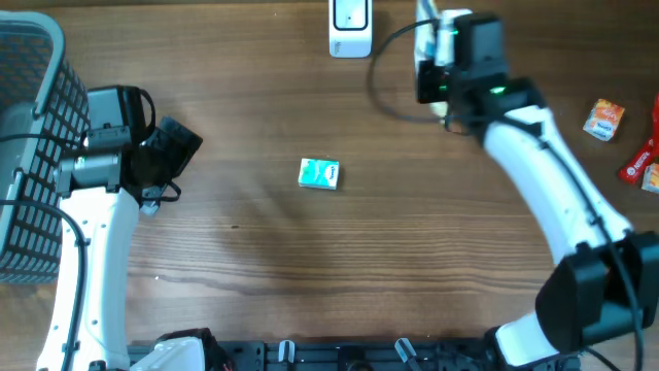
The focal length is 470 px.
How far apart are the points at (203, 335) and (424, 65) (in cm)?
51.7
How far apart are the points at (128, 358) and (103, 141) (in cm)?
24.7
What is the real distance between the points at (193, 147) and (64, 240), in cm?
26.7
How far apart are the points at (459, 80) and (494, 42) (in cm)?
7.5
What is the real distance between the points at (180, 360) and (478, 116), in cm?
48.5
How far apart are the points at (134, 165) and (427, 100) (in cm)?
43.8
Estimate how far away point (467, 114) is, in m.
0.571
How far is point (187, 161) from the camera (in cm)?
68.2
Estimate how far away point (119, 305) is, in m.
0.451
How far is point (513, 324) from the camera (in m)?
0.636
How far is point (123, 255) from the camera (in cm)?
47.4
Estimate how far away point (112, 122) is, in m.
0.541
